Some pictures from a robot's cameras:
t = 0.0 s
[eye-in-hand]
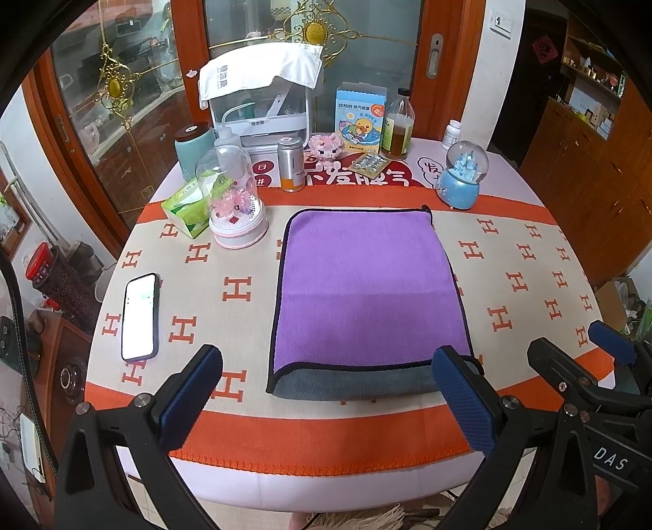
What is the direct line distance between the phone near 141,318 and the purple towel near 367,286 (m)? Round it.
0.38 metres
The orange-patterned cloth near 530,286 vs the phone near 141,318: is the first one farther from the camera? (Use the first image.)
yes
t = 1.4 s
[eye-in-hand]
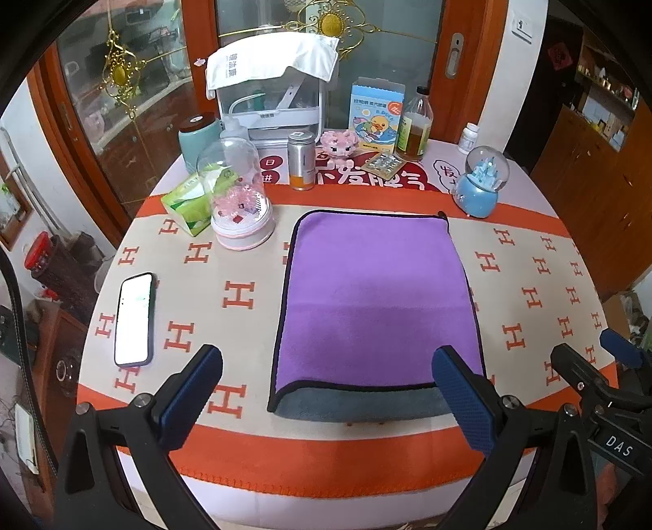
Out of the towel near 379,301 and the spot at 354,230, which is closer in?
the towel near 379,301
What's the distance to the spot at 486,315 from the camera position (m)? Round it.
0.34 metres
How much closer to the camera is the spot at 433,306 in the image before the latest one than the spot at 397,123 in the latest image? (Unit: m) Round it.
0.13 metres
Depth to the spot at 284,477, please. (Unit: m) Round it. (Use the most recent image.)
0.22 metres
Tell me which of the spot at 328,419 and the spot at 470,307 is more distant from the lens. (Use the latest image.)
the spot at 470,307
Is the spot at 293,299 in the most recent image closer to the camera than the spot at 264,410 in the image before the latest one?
no
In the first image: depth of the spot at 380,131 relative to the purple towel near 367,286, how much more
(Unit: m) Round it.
0.17 metres
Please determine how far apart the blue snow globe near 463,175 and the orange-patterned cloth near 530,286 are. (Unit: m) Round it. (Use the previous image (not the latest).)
0.27 metres
